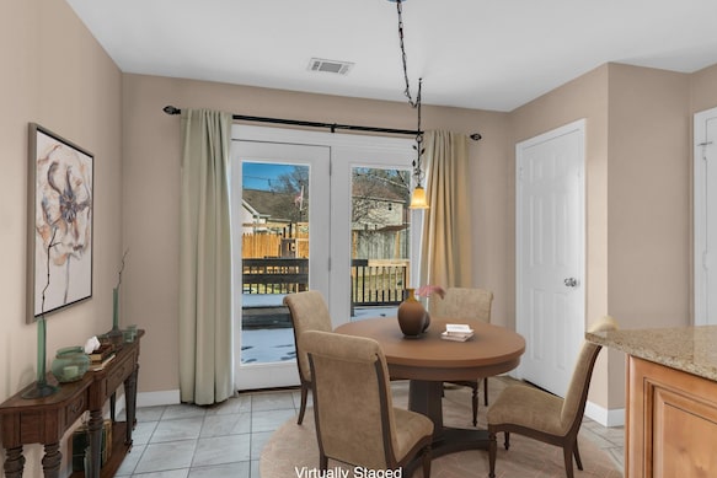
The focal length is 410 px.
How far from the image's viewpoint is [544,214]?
3.79 meters

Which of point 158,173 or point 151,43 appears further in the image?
point 158,173

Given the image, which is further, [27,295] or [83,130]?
[83,130]

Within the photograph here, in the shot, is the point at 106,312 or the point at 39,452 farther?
the point at 106,312

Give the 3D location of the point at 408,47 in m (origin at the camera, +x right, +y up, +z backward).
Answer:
(0.35, 1.34, -2.90)

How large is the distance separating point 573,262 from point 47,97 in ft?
12.3

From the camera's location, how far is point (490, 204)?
14.0 feet

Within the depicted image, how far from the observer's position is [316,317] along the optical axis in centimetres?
302

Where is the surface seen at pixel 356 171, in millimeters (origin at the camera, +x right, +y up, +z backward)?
(-26, 647, -3936)

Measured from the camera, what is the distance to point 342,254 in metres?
3.85

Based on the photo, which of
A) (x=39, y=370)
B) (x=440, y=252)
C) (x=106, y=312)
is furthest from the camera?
(x=440, y=252)

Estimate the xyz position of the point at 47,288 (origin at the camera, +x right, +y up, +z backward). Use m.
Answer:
(-1.57, -0.25, -2.02)

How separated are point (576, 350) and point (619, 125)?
1797mm

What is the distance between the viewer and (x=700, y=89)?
3.23 meters

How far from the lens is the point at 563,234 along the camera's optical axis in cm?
355

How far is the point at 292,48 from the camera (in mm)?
2921

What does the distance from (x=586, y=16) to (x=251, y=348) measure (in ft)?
11.4

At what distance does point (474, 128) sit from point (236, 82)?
7.71 feet

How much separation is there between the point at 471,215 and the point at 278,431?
8.88 ft

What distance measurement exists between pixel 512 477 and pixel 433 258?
199 centimetres

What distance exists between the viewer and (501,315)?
167 inches

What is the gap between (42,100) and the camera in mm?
2003

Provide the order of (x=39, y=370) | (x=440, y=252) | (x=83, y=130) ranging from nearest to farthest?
(x=39, y=370)
(x=83, y=130)
(x=440, y=252)
